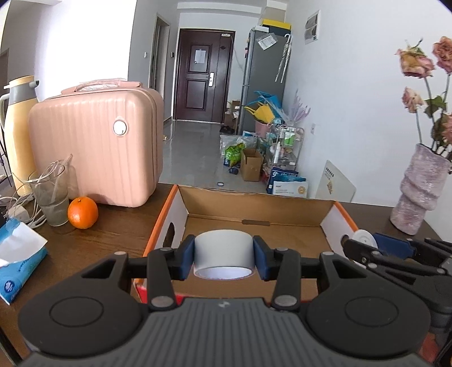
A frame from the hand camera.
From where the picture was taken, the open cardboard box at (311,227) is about 423 mm away.
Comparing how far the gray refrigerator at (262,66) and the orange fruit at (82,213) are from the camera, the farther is the gray refrigerator.
